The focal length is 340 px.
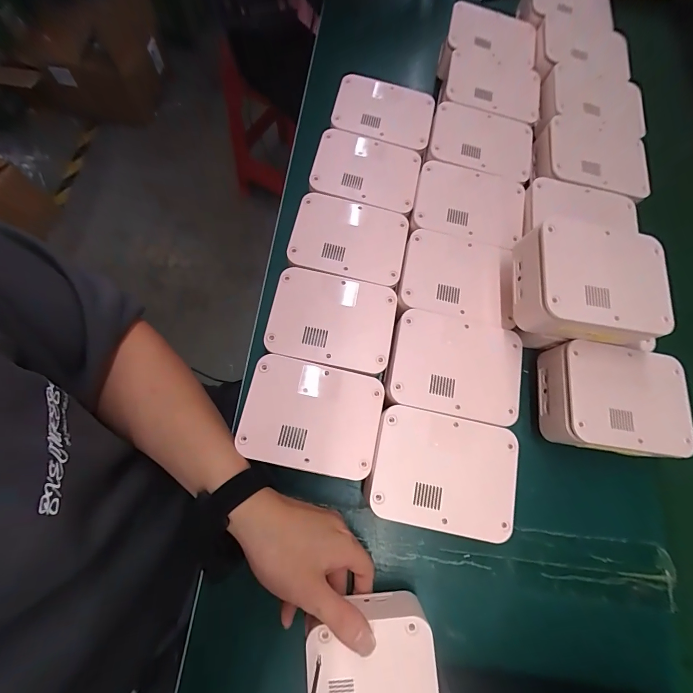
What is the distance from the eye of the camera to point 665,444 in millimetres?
310

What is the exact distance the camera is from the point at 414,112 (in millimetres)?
447

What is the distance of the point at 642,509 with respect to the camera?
0.341 meters

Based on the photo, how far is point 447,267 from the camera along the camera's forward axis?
0.365 meters

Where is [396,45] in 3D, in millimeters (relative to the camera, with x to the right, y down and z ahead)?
(110, -660, 741)

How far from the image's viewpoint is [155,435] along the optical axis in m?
0.281

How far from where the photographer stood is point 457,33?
45.6cm

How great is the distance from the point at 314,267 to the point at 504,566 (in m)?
0.352

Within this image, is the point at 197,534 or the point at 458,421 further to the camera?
the point at 197,534

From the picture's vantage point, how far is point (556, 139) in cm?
40.1

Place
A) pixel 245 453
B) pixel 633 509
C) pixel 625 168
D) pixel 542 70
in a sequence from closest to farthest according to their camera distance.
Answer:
1. pixel 245 453
2. pixel 633 509
3. pixel 625 168
4. pixel 542 70

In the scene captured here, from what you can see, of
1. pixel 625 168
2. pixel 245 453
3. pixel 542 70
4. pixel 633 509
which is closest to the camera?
pixel 245 453

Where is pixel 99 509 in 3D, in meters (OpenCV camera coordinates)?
(-0.174, 0.114, 0.237)

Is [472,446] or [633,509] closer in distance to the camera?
[472,446]

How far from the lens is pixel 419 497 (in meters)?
0.295

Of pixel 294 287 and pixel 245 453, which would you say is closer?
pixel 245 453

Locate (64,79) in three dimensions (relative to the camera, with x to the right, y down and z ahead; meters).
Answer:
(-1.077, -1.018, 1.290)

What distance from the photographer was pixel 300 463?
30.6cm

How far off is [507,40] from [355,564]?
679mm

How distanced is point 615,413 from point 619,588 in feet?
0.541

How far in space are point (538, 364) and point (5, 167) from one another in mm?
1650

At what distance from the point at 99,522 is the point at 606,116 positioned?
2.239 ft

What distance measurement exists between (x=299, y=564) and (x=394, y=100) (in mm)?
542
